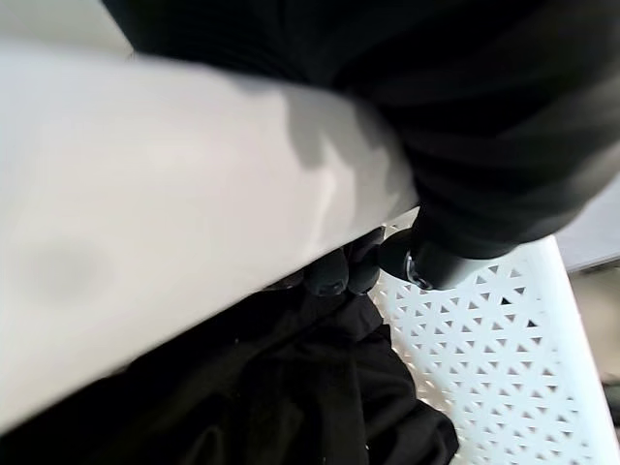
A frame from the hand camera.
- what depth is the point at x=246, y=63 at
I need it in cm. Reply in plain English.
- Roughly 6.1cm from the viewpoint.
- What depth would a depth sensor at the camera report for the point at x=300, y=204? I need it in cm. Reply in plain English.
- Roughly 6.3cm.
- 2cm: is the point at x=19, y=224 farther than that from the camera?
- yes
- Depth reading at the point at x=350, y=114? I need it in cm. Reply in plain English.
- It's about 6.2cm away.
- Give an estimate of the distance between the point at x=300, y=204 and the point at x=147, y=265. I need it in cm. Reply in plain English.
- ~3.0cm
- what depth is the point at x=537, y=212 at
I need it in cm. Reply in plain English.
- Maybe 6.1cm.
